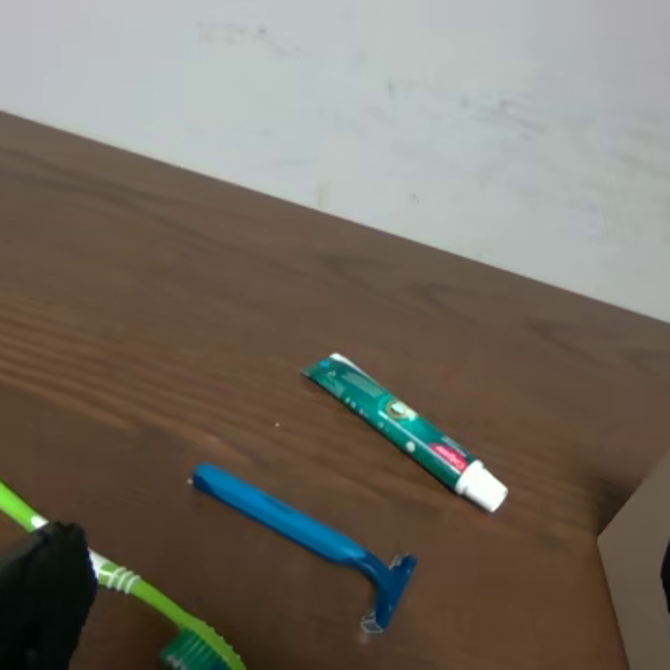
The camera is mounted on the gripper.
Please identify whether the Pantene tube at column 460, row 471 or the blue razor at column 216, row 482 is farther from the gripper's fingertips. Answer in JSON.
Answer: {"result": "Pantene tube"}
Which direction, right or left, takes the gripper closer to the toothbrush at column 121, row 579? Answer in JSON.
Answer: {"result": "left"}
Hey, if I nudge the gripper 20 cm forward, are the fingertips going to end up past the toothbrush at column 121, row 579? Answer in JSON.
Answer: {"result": true}
